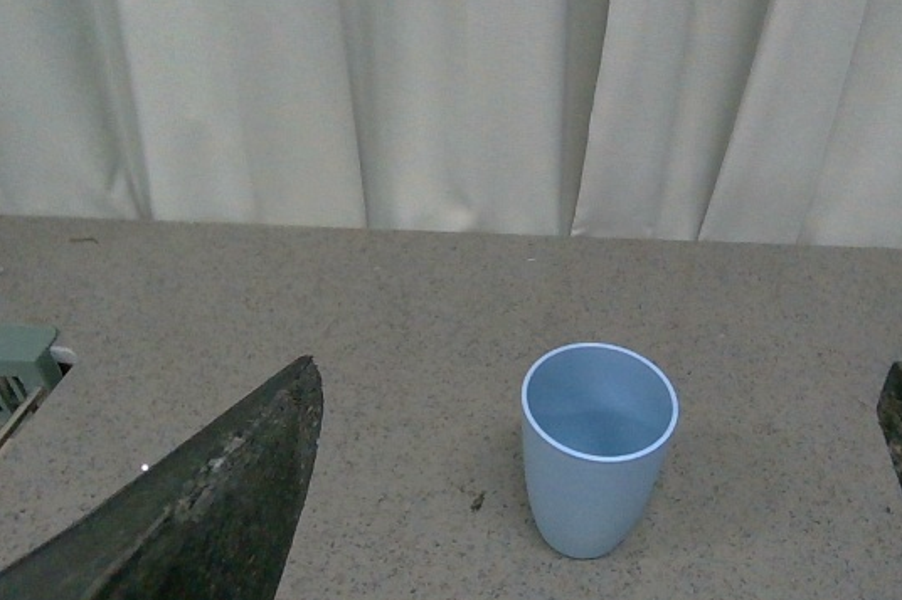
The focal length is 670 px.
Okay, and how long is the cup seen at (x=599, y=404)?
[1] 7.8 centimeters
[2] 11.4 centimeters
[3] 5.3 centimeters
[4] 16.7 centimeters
[2]
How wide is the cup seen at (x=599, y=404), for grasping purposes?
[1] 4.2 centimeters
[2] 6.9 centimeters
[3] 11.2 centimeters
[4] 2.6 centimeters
[2]
